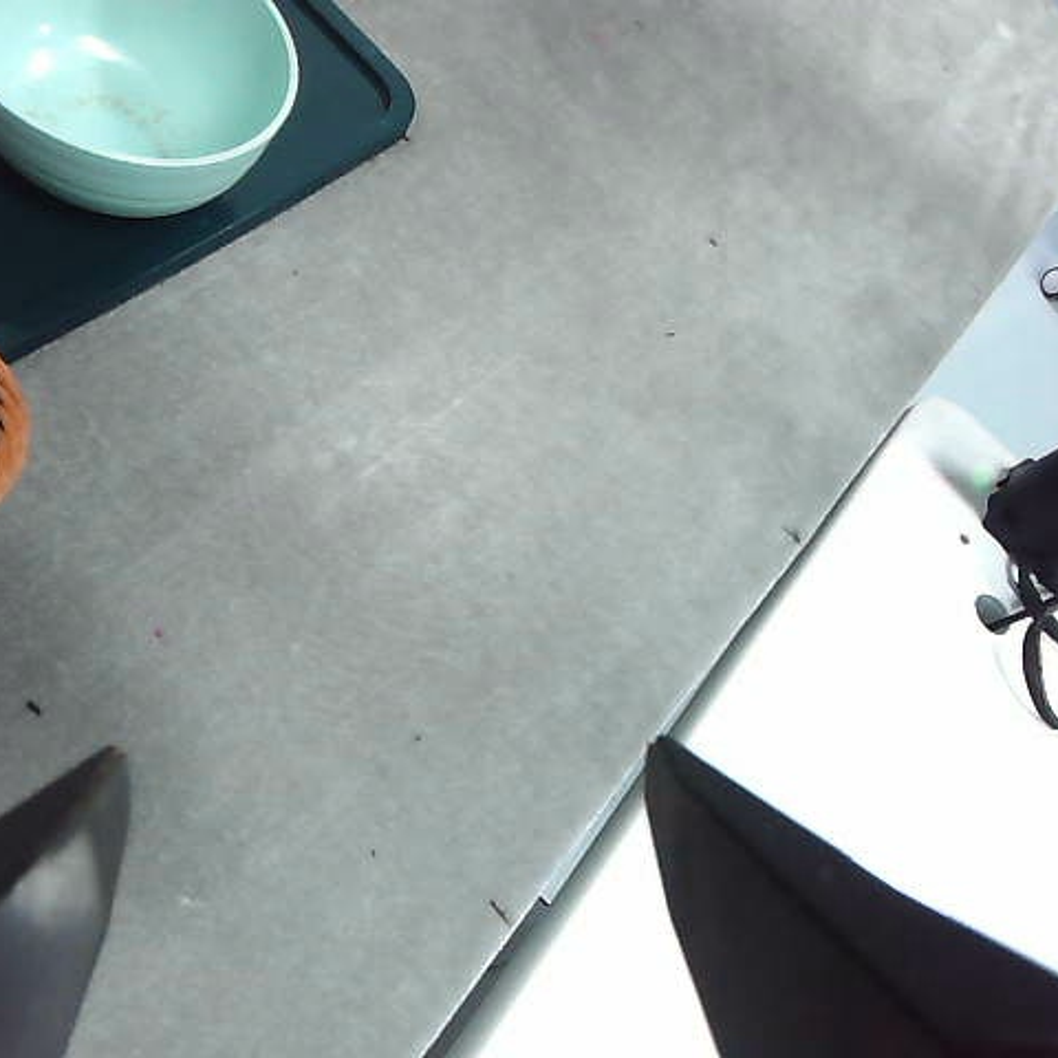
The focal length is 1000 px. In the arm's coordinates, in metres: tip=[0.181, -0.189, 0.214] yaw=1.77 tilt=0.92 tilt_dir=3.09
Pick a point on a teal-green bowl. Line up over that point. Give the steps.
Teal-green bowl: pixel (133, 109)
Spot straight below the gripper: (186, 962)
Error right in the image ~ -0.055 m
Error up in the image ~ 0.309 m
Image right, in the arm's axes = (cos(yaw), sin(yaw)) = (cos(1.77), sin(1.77)) = (-0.198, 0.980)
Image up, in the arm's axes = (-sin(yaw), cos(yaw)) = (-0.980, -0.198)
Move = error right * image right + error up * image up = -0.055 * (-0.198, 0.980) + 0.309 * (-0.980, -0.198) = (-0.292, -0.115) m
Goal = tip + move = (0.181, -0.189) + (-0.292, -0.115) = (-0.111, -0.304) m
Distance to move = sqrt((-0.292)**2 + (-0.115)**2) = 0.314 m
Lined up before moving (within 0.02 m)? 0.314 >= 0.02, so no
